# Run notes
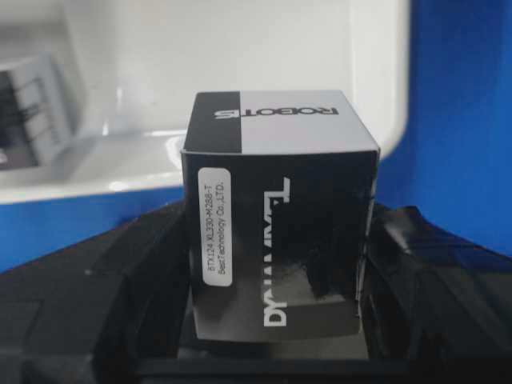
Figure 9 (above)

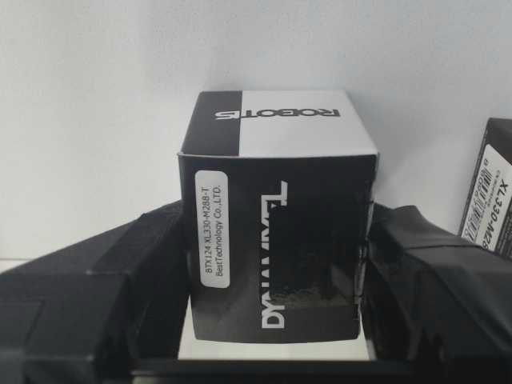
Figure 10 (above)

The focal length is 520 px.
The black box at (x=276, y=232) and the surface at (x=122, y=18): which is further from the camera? the surface at (x=122, y=18)
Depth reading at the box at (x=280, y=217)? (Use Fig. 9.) about 124 mm
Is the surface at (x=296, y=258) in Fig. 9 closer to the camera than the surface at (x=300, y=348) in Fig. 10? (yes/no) yes
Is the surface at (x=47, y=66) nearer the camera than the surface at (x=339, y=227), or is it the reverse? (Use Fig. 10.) the surface at (x=339, y=227)
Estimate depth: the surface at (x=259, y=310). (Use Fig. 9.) about 138 mm
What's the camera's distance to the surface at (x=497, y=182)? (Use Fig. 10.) about 162 mm
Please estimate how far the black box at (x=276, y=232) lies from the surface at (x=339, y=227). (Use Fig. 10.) about 15 mm
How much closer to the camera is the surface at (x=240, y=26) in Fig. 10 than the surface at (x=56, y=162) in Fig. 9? 186 mm
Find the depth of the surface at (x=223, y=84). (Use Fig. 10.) about 164 mm
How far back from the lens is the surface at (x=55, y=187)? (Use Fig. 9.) about 326 mm
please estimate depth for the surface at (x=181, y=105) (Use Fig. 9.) about 338 mm
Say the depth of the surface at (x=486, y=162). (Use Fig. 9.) about 358 mm
